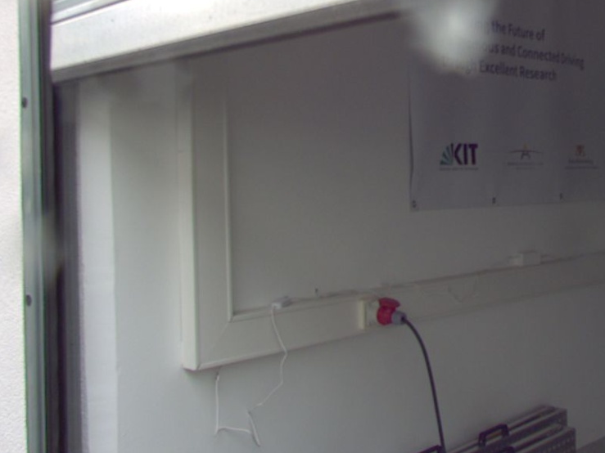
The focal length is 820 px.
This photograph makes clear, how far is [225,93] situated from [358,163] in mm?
617

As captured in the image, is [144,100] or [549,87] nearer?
[549,87]

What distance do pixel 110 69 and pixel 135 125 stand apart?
183 millimetres

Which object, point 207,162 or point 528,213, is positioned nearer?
point 207,162

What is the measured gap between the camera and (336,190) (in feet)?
8.77

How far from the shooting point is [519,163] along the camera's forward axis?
3348 mm

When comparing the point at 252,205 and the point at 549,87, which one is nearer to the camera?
the point at 549,87

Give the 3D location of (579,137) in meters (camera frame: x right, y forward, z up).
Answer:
(1.26, 3.62, 0.39)

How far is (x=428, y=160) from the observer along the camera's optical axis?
2.98 metres

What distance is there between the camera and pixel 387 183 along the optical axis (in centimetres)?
283

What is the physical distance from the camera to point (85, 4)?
1.80 metres

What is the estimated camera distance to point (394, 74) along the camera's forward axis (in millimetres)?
1208

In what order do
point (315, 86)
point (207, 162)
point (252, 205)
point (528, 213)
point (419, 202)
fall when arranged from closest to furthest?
point (315, 86), point (207, 162), point (252, 205), point (419, 202), point (528, 213)

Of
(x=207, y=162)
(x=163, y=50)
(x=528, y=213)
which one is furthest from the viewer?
(x=528, y=213)

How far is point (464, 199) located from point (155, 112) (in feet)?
4.40

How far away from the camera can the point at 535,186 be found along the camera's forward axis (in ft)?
11.2

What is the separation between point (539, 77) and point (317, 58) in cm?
42

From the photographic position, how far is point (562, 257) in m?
3.56

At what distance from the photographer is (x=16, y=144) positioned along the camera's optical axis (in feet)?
7.43

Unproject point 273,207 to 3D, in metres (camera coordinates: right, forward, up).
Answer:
(-0.08, 2.48, 0.06)

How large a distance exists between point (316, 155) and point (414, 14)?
146cm

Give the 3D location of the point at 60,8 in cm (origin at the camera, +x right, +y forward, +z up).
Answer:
(-56, 192, 49)

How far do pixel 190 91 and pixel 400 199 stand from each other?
0.93m
